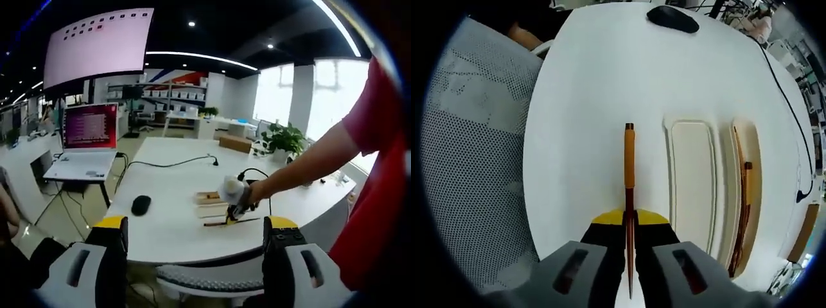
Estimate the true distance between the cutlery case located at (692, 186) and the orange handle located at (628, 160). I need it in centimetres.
7.1 centimetres
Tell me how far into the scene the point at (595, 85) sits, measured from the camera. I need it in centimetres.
14.2 centimetres
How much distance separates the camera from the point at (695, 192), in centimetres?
12.4 centimetres
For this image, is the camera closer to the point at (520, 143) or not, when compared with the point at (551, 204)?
no
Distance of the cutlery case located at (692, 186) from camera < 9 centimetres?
no
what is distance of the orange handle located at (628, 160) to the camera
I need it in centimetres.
12.3 centimetres
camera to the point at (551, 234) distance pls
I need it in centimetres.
11.6 centimetres
